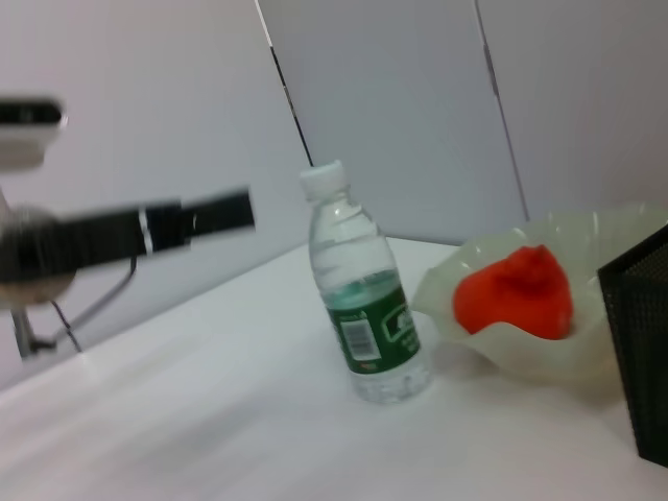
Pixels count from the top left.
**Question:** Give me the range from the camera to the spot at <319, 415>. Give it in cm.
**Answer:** 48.1 cm

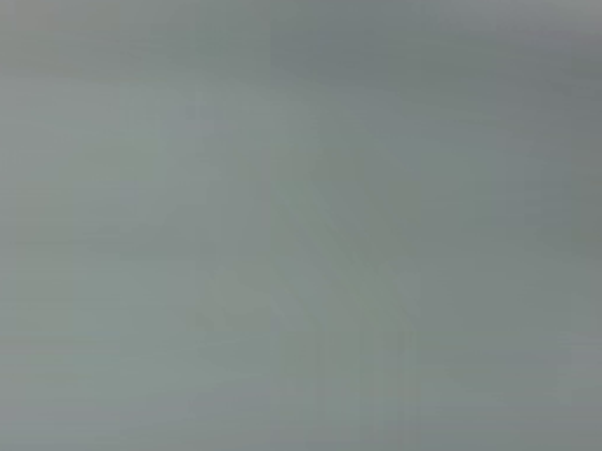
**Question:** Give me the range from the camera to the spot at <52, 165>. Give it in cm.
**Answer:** 26.1 cm

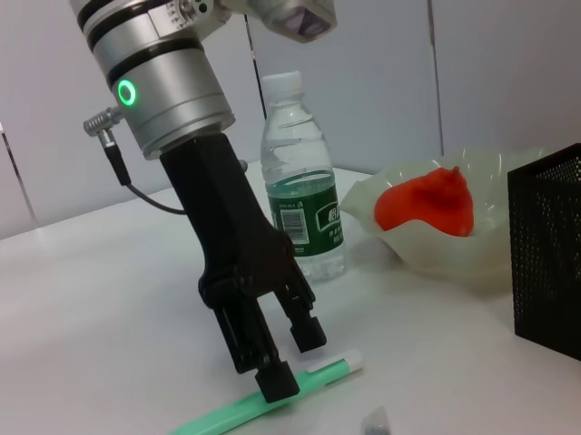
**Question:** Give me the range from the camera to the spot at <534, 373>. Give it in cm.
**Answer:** 32.0 cm

